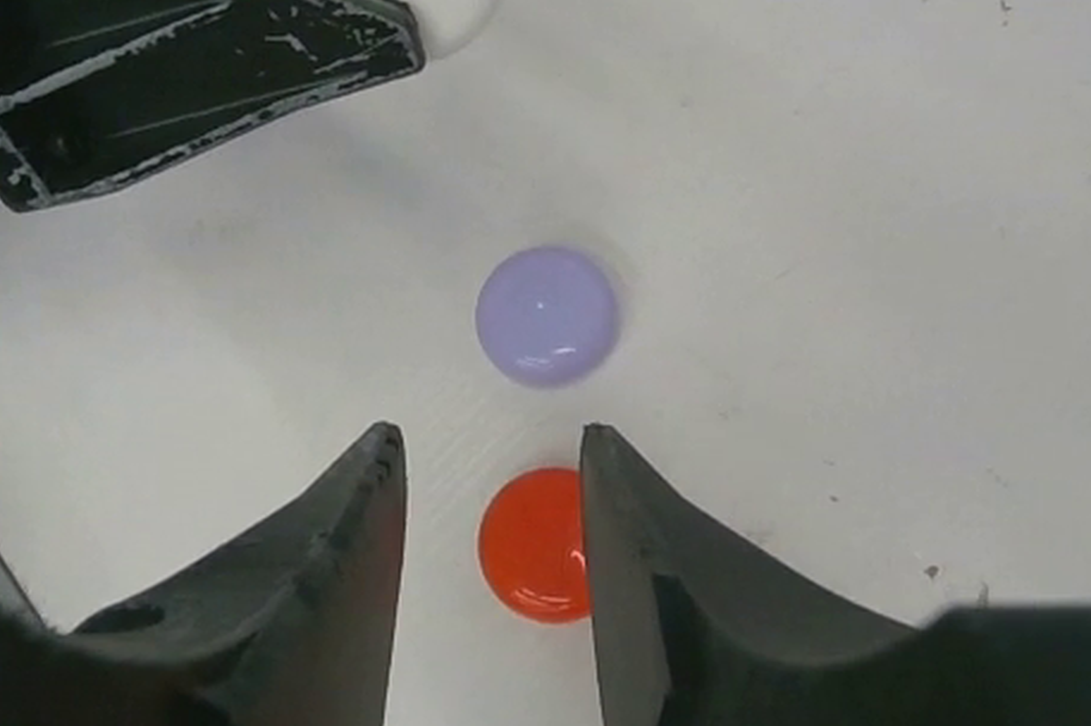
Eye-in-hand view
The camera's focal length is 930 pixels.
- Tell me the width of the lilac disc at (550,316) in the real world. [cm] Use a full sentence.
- The estimated width of the lilac disc at (550,316) is 4.9 centimetres.
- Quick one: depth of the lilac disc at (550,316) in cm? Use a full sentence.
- The lilac disc at (550,316) appears at a camera distance of 31.5 centimetres.
